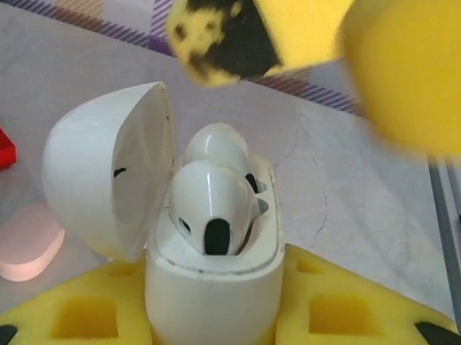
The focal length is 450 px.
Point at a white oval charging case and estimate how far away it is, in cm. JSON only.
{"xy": [212, 305], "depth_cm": 5.7}
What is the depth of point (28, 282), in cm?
31.7
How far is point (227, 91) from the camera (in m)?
0.597
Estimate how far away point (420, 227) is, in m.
0.444
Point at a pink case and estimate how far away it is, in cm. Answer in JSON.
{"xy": [26, 243], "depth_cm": 31.7}
